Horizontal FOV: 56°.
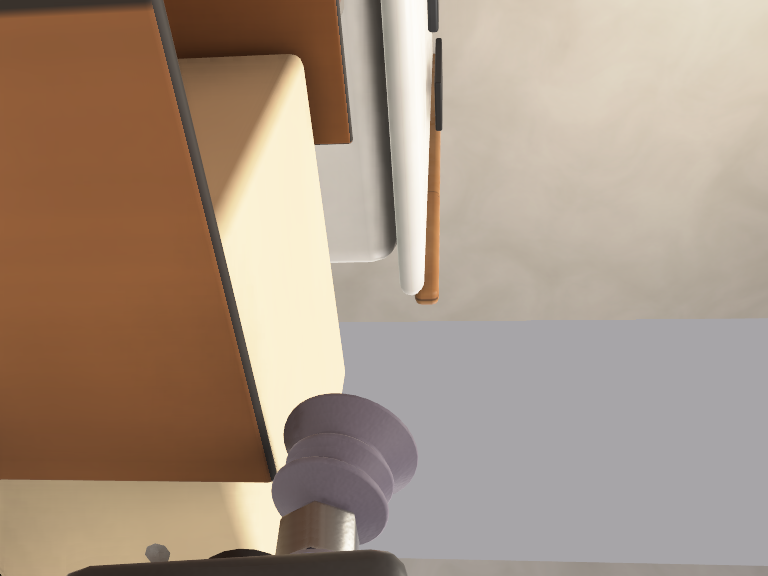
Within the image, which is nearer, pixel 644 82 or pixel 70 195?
pixel 70 195

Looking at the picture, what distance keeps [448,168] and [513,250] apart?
0.498 metres

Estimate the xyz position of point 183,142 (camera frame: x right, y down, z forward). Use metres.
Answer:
(-0.025, -0.018, 0.090)

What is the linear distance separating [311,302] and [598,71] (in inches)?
107.42

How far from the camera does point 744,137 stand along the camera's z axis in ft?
9.232

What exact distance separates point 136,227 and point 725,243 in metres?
3.363

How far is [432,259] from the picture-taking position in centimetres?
156.4

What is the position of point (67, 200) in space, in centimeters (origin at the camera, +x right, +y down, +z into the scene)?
(-4.2, -1.2, 9.7)

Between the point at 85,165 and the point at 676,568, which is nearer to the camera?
the point at 85,165

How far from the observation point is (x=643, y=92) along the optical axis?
8.967ft

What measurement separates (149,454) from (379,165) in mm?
1265

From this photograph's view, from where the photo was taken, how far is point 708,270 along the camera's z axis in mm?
3195

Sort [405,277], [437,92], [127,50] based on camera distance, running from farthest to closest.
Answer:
1. [437,92]
2. [405,277]
3. [127,50]

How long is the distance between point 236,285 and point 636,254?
323.3cm

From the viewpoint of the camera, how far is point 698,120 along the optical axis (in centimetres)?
278.5

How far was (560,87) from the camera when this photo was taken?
2.743m

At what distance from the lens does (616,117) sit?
2799 millimetres

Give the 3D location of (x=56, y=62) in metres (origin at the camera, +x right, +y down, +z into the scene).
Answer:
(-0.038, -0.026, 0.085)

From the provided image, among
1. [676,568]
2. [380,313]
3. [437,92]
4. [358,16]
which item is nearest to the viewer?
[358,16]

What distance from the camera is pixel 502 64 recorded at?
2704mm

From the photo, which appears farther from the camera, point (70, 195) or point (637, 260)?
point (637, 260)

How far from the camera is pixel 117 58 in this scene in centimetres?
8.4

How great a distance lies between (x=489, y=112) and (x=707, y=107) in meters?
0.819
